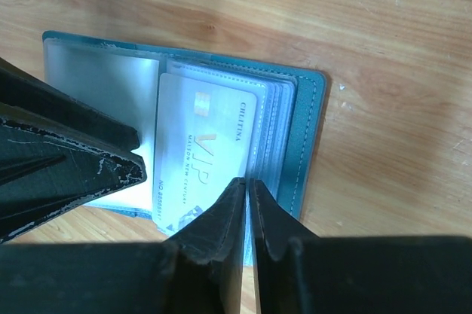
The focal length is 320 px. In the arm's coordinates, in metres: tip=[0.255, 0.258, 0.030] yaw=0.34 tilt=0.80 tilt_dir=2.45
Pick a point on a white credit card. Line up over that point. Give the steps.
White credit card: pixel (205, 109)
Going straight down, the gripper lands at: (255, 177)
Offset right in the image ≈ -0.018 m
Offset up in the image ≈ 0.035 m
Image right, in the arm's axes = (cos(yaw), sin(yaw)) = (cos(0.34), sin(0.34)) = (0.943, 0.333)
Image up, in the arm's axes = (-sin(yaw), cos(yaw)) = (-0.333, 0.943)
Move = offset right × image right + offset up × image up = -0.018 × (0.943, 0.333) + 0.035 × (-0.333, 0.943) = (-0.029, 0.027) m
New position = tip + move = (0.255, 0.258) + (-0.029, 0.027) = (0.226, 0.285) m
Distance to move = √((-0.029)² + 0.027²) = 0.040 m
Lined up to begin with (within 0.02 m)? 0.040 ≥ 0.02, so no
